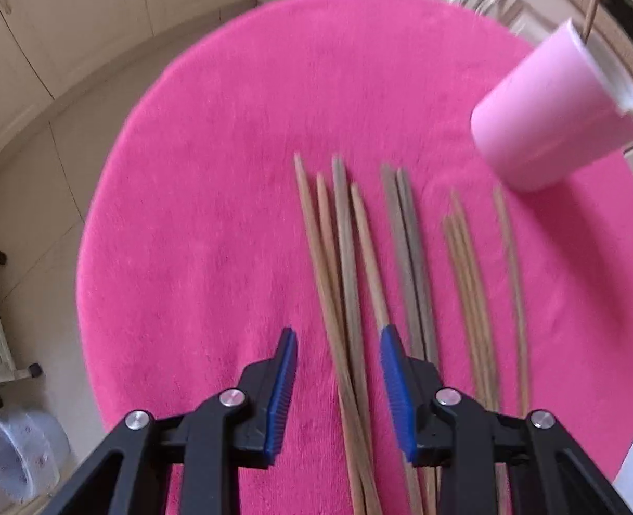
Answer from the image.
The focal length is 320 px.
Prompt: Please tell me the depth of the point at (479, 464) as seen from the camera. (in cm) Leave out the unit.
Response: 5.1

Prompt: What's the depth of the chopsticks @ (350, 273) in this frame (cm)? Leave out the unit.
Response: 15.3

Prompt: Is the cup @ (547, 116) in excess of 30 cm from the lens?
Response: No.

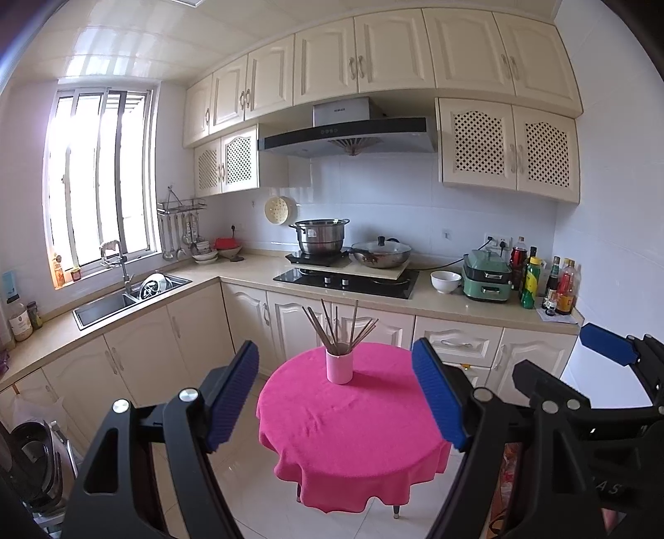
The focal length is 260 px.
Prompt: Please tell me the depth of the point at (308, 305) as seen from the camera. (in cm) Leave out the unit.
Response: 130.1

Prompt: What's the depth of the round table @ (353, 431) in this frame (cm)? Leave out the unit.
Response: 55.5

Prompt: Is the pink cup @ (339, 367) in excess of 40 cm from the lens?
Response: Yes.

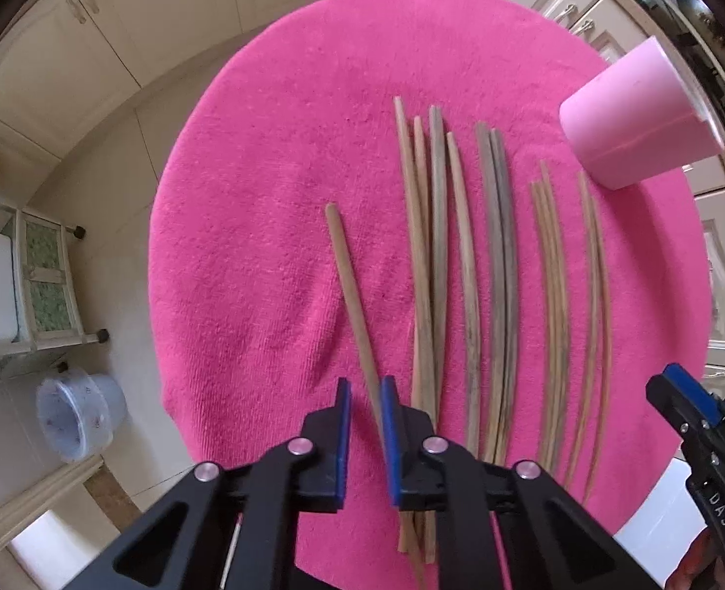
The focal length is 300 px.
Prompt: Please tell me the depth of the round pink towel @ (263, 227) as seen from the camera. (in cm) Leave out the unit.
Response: 12.9

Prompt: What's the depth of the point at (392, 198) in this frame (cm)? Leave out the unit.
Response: 13.7

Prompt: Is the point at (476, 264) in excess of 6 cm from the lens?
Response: Yes.

